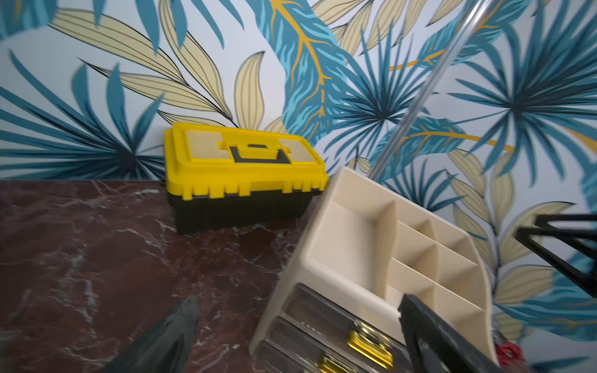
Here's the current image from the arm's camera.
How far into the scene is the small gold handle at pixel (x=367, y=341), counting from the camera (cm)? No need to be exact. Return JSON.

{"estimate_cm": 21}

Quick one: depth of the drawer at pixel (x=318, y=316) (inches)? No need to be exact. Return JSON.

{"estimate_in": 9}

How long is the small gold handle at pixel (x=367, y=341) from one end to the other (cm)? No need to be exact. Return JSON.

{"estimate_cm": 5}

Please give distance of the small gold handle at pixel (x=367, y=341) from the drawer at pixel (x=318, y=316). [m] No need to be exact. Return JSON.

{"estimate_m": 0.05}

